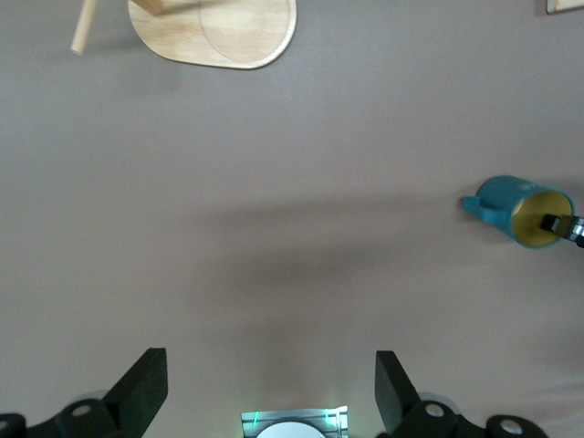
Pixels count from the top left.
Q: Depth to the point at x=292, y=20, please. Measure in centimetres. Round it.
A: 46 cm from the camera.
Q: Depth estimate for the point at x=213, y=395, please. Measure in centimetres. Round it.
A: Around 64 cm.
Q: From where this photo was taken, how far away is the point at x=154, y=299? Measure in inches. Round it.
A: Looks like 23 in.
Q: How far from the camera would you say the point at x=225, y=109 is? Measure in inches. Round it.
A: Around 20 in.
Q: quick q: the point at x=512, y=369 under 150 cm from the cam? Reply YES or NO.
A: YES.
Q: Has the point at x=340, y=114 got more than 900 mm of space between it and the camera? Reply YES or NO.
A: NO.
